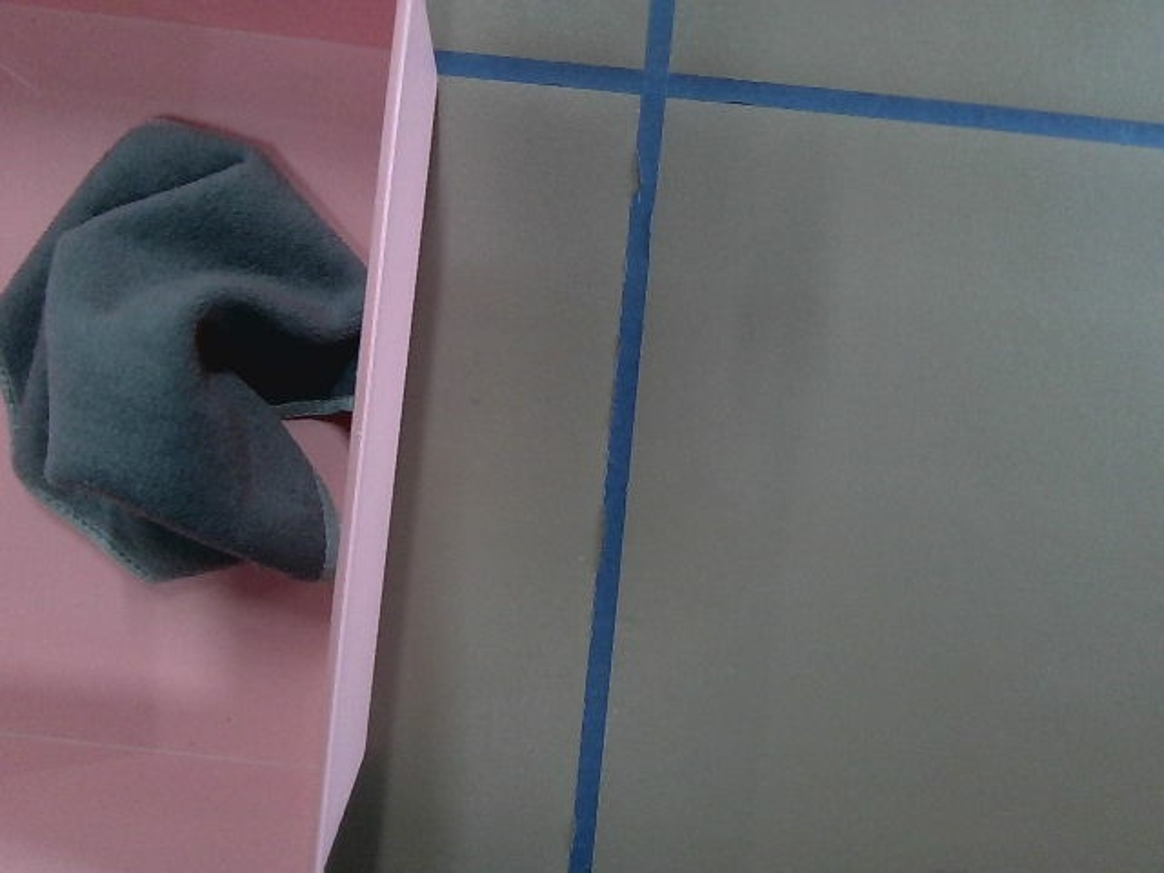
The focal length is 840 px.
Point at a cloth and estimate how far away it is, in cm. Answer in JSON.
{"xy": [179, 317], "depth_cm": 28.9}
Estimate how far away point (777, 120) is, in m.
0.353
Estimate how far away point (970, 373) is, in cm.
36.0
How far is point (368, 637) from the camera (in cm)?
32.6
